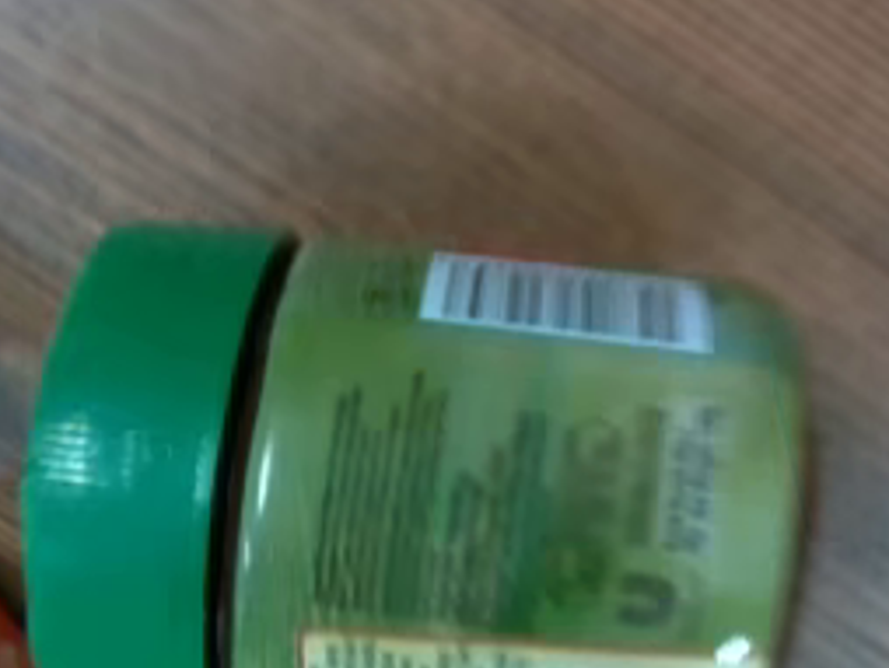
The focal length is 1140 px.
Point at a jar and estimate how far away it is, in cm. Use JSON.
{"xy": [411, 498], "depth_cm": 11.2}
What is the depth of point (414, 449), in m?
0.11
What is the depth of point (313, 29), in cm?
16.5
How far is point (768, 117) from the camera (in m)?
0.16
